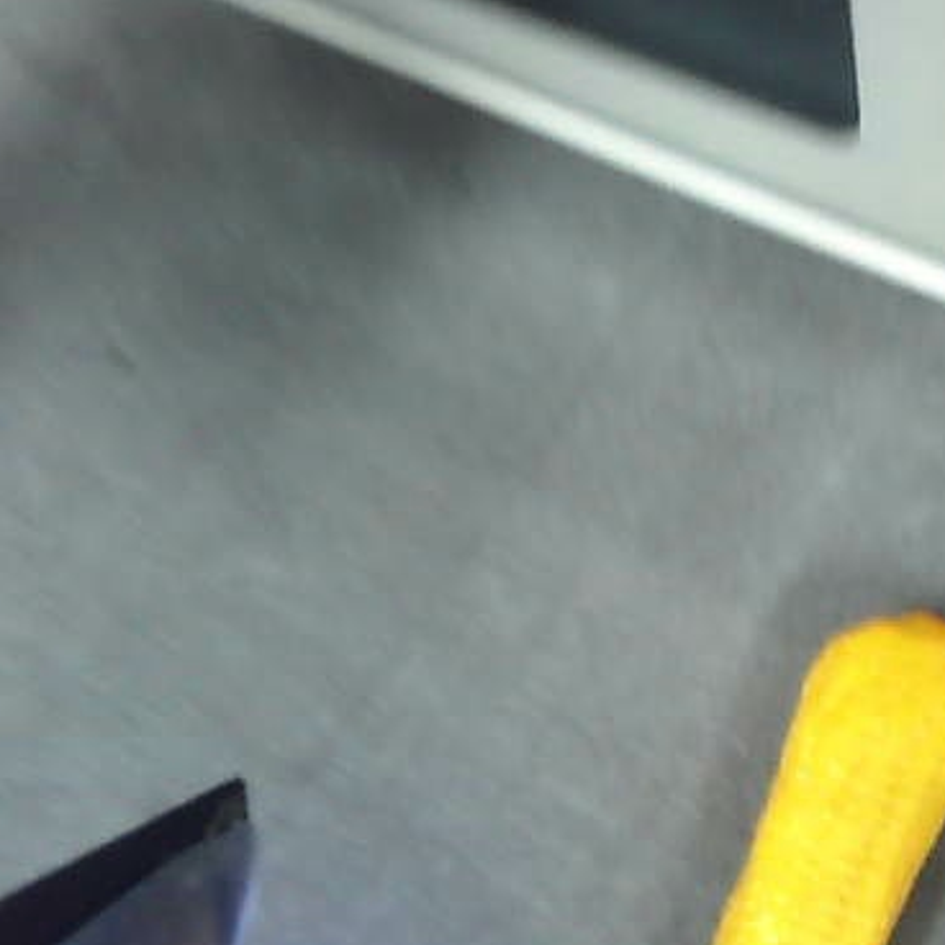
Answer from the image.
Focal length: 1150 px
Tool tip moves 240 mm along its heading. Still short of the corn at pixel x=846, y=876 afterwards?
no
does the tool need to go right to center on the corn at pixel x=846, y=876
yes
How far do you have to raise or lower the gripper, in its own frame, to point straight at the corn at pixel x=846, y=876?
down by 85 mm
